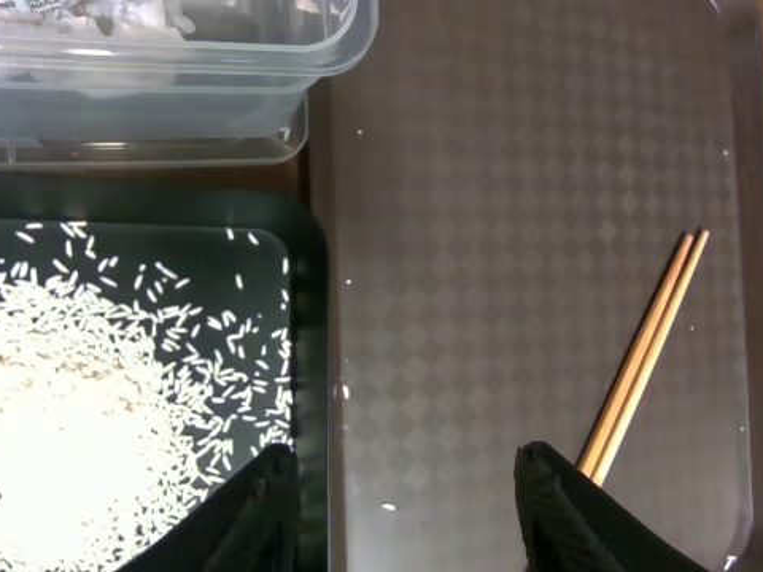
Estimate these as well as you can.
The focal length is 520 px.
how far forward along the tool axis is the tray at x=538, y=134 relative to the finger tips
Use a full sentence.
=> To be level with the tray at x=538, y=134, the gripper must still advance 22.9 cm.
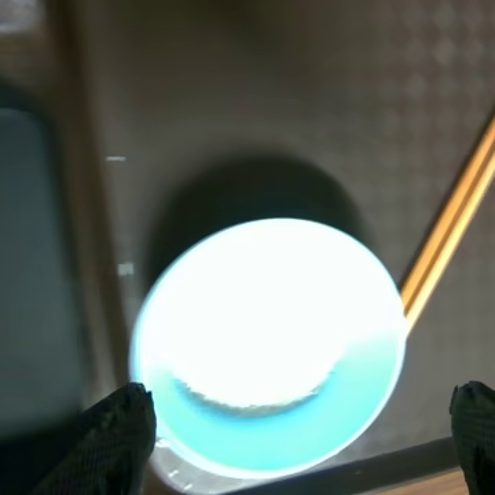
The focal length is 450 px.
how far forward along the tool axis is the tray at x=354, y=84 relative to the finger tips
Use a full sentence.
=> To be level with the tray at x=354, y=84, the gripper must still advance 17.5 cm.
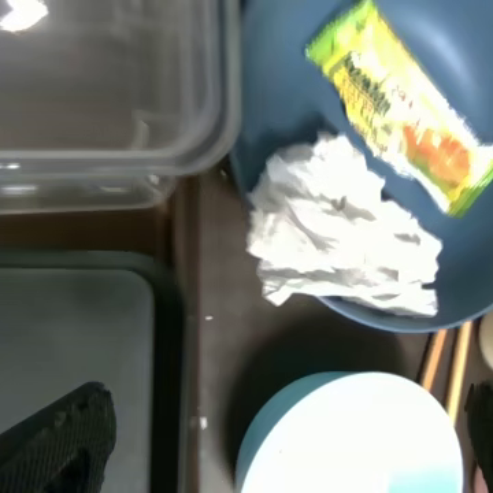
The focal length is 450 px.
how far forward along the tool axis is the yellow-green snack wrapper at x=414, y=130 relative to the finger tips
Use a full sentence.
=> To be level with the yellow-green snack wrapper at x=414, y=130, the gripper must still advance 18.8 cm.
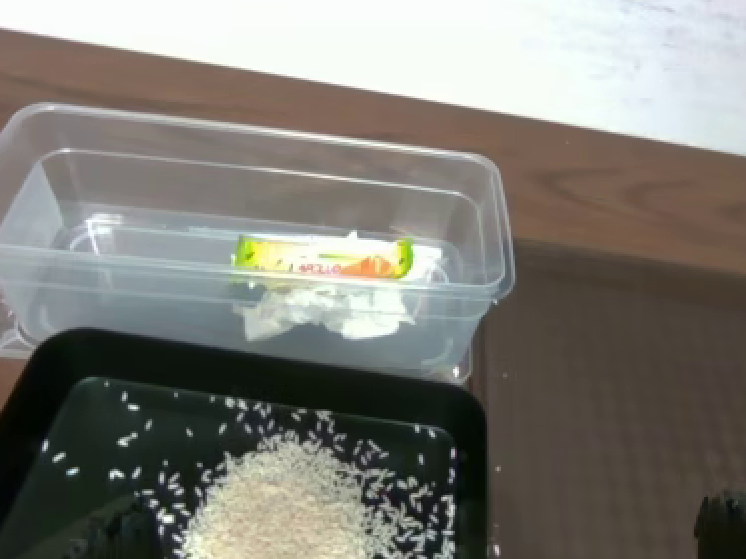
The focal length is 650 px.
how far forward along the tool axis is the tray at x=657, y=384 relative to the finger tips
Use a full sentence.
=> To be level with the tray at x=657, y=384, the gripper must still advance 34.3 cm.
